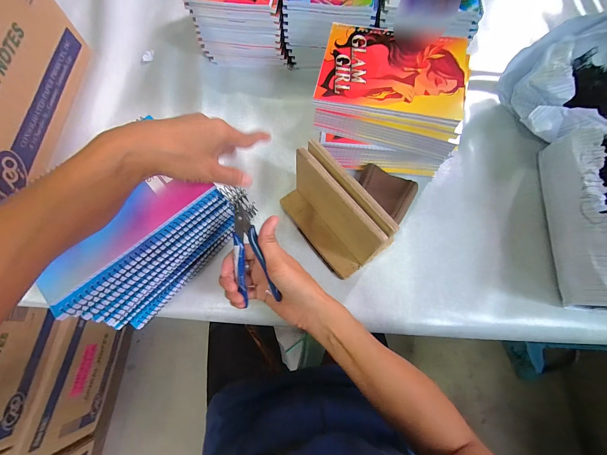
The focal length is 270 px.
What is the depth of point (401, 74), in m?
0.370
